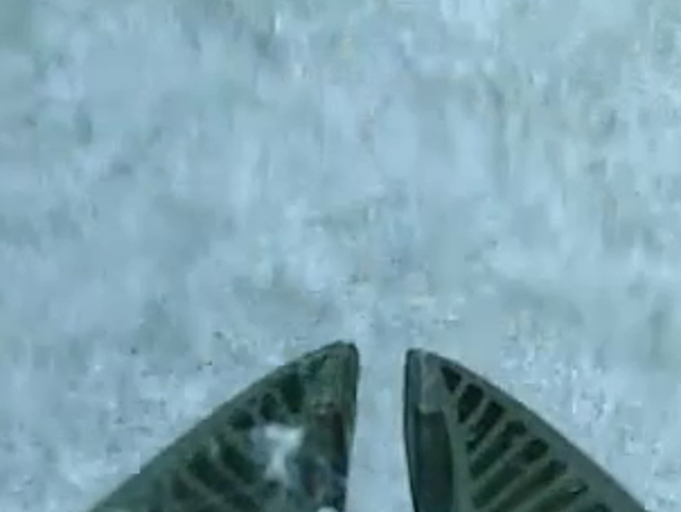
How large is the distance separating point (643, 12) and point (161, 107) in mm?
71

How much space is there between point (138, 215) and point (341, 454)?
5.1cm

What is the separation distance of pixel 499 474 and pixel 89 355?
64 millimetres

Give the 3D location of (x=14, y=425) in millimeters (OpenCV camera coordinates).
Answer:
(-42, 22, 142)

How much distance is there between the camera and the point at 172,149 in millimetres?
145

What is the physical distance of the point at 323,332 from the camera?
14.0 cm

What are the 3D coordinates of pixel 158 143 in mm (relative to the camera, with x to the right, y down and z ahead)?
(-25, -16, 146)

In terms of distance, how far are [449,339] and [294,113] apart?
0.04m

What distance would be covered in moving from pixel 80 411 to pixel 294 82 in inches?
2.09

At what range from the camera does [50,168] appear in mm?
147

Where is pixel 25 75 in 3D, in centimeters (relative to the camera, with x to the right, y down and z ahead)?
(-4.4, -2.6, 14.9)

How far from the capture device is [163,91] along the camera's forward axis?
0.15 metres

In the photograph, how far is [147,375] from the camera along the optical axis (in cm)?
14.1

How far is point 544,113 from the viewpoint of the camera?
141mm

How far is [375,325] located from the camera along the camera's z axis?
13.9 centimetres

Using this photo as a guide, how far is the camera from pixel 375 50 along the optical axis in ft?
0.47

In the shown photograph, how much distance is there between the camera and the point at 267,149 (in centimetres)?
14.4
